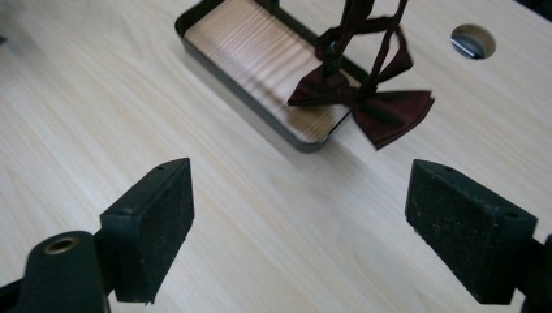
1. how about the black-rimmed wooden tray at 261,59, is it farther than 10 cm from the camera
yes
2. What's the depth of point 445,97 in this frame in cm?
29.8 cm
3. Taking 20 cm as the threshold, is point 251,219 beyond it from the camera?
yes
